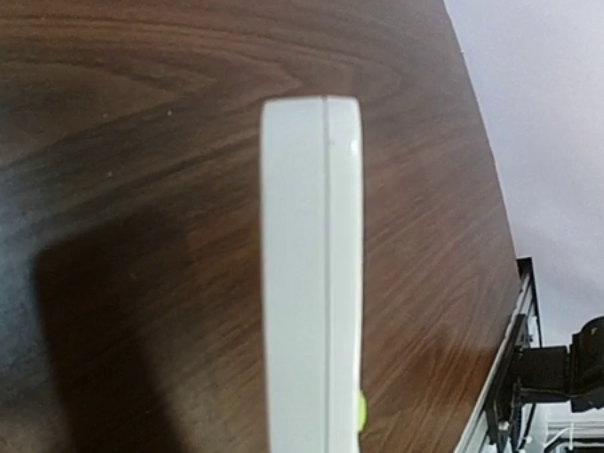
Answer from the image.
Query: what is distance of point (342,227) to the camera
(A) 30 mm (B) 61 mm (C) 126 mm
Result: B
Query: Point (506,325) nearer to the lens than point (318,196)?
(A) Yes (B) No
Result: B
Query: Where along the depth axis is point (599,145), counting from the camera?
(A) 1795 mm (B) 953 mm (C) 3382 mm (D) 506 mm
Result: D
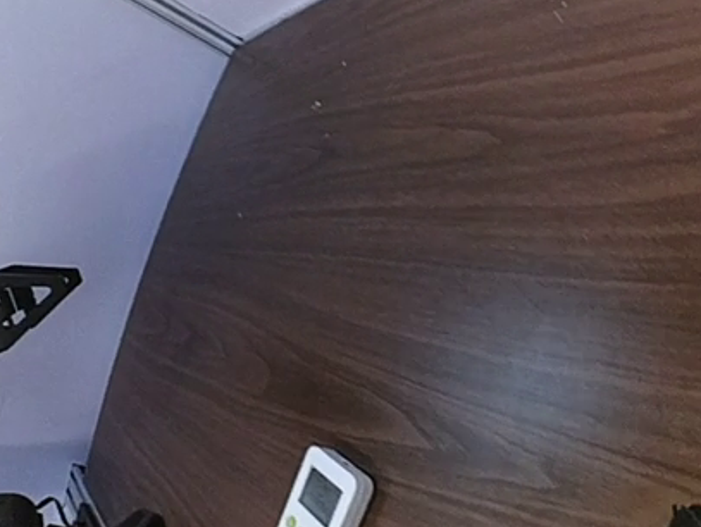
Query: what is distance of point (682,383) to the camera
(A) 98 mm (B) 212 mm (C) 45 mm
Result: B
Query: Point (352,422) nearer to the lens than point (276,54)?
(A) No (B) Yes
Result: B
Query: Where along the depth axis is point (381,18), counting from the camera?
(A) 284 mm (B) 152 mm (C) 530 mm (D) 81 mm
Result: C
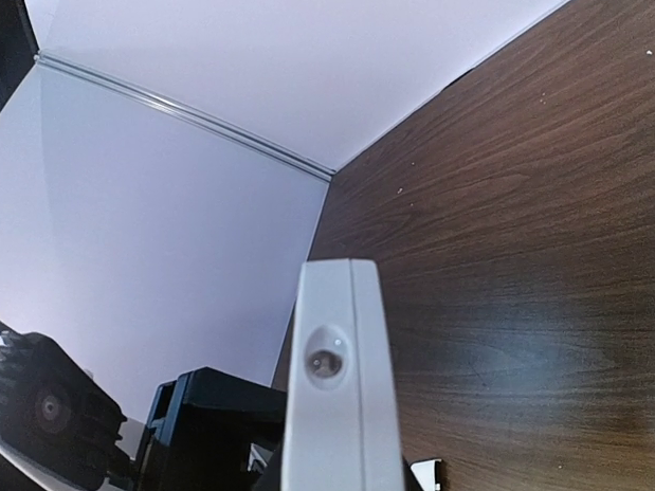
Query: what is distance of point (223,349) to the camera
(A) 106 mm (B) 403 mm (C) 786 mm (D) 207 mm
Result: C
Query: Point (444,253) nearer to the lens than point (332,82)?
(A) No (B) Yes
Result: B
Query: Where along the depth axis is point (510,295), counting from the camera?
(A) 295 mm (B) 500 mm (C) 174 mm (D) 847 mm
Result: A
